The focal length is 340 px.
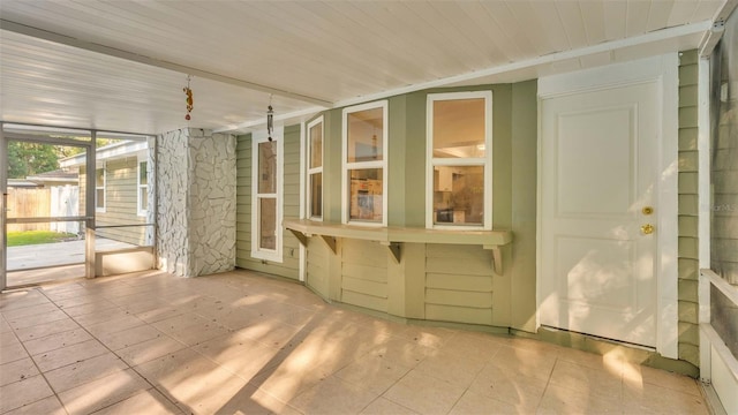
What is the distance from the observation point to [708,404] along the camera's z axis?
7.05 ft

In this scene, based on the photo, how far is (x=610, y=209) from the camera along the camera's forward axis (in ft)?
9.20

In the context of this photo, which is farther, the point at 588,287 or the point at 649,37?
the point at 588,287

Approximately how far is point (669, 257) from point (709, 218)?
1.20ft

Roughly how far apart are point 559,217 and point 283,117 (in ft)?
11.7

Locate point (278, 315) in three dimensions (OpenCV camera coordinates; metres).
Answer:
(-1.00, 1.19, 3.80)

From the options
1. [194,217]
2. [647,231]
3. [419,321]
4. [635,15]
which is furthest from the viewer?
[194,217]

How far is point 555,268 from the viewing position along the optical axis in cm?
304

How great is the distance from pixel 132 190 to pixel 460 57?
6916 mm

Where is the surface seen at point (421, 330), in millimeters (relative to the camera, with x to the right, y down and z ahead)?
(512, 1199, 3354)

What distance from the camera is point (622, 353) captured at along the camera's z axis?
2750 millimetres

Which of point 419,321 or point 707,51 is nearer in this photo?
point 707,51

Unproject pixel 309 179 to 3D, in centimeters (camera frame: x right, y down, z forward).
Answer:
(-83, -40, 481)

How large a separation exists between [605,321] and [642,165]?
4.22ft

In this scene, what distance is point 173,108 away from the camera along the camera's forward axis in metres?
4.39

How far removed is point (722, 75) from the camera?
2.13 meters

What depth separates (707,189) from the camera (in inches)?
93.5

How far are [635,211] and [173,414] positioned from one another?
3.55m

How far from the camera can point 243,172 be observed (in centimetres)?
606

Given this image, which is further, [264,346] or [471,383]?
[264,346]

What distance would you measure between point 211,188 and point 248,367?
3.98m

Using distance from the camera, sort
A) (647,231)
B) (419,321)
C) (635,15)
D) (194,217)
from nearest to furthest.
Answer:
(635,15) → (647,231) → (419,321) → (194,217)

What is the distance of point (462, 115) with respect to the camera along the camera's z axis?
11.2ft
